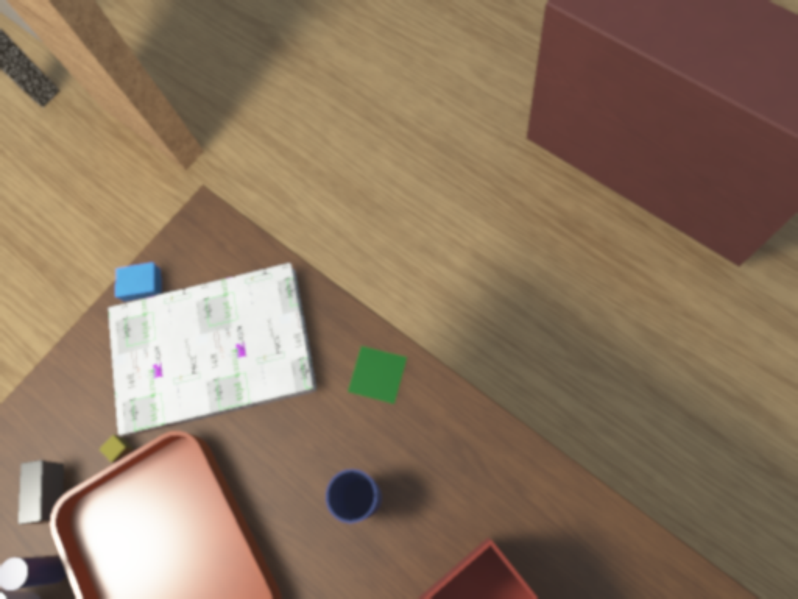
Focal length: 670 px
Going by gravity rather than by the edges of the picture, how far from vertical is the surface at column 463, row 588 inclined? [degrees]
Approximately 90 degrees
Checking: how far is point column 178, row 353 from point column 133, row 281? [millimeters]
Approximately 122 millimetres
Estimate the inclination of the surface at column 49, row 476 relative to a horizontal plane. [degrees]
Approximately 89 degrees
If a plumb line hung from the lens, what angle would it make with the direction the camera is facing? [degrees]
Approximately 19 degrees
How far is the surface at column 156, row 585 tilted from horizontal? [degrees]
Approximately 0 degrees
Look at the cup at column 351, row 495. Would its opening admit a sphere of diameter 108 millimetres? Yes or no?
No
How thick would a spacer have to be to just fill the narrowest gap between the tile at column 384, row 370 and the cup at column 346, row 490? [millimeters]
Approximately 92 millimetres
